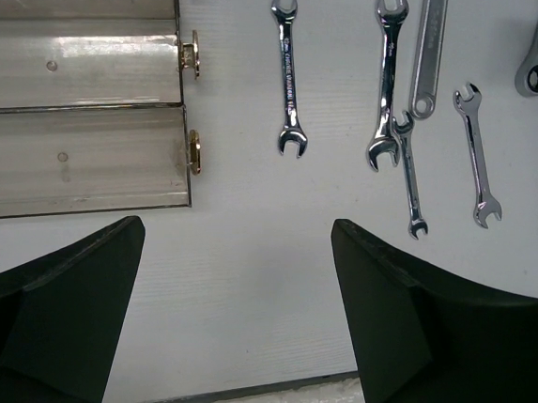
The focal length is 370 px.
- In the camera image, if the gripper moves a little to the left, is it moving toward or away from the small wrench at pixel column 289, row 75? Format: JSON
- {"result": "away from"}
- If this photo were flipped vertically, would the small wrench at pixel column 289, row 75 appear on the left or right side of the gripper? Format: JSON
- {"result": "right"}
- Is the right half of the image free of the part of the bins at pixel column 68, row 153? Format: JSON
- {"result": "yes"}
